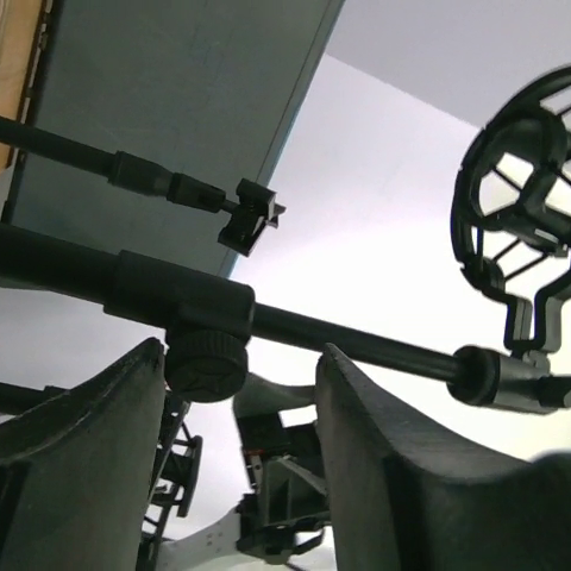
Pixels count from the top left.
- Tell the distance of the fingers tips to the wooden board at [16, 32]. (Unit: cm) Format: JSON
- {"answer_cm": 38.1}
